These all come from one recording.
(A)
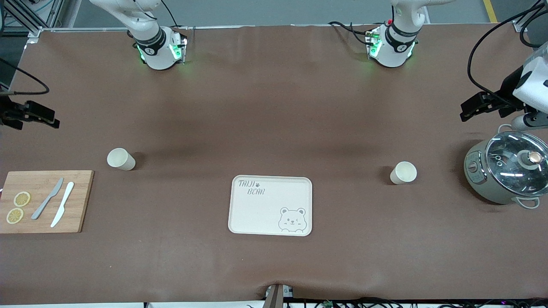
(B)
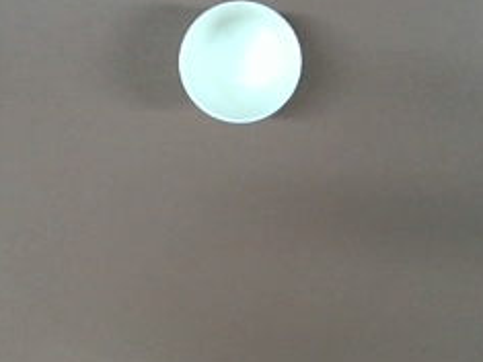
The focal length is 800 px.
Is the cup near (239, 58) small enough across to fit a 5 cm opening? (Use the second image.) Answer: no
